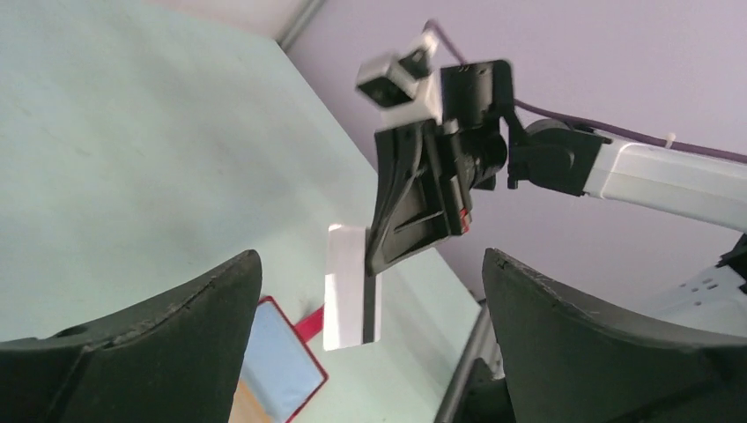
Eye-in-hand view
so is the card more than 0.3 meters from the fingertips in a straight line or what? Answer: nope
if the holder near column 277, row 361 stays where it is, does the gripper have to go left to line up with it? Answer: yep
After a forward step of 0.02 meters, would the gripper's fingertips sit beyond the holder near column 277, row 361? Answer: nope
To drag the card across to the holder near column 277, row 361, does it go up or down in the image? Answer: down
